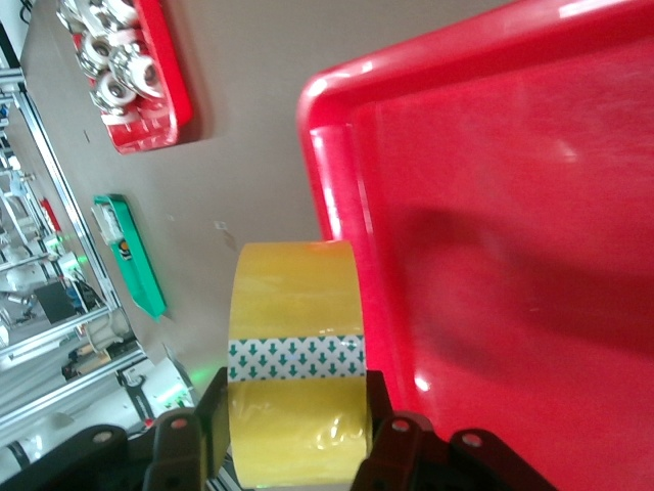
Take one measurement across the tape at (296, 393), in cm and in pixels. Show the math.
Actual size ≈ 4.8 cm
Edges: (229, 367), (364, 360)
Size in the image = √((364 - 229)² + (367 - 360)²) = 135 px
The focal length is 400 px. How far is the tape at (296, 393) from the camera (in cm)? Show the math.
Distance from the camera = focal length · actual size / size in the image = 400 · 4.8 / 135 = 14.2 cm
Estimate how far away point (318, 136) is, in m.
0.27
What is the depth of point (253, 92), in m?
0.35
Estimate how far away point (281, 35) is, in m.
0.29
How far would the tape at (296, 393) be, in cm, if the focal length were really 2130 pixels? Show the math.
Distance from the camera = focal length · actual size / size in the image = 2130 · 4.8 / 135 = 75.7 cm
